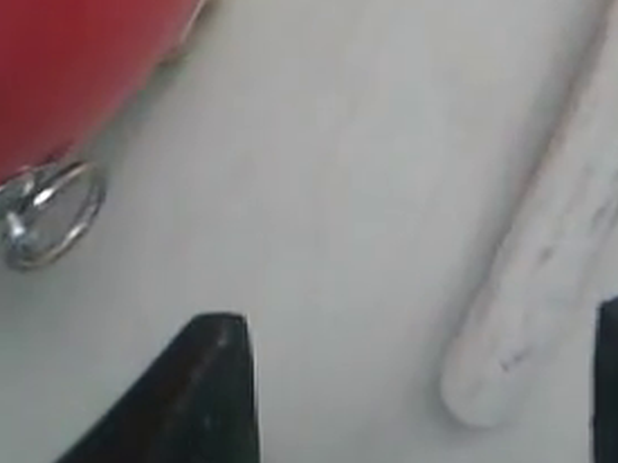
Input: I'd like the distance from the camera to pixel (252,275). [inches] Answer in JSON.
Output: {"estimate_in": 8.4}
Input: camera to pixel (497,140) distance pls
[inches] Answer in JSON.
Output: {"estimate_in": 6.8}
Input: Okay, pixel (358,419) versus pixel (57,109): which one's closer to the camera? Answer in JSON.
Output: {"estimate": "pixel (57,109)"}
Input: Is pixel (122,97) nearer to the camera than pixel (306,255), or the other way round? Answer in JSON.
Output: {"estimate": "pixel (122,97)"}
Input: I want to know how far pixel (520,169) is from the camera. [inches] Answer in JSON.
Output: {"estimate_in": 6.8}
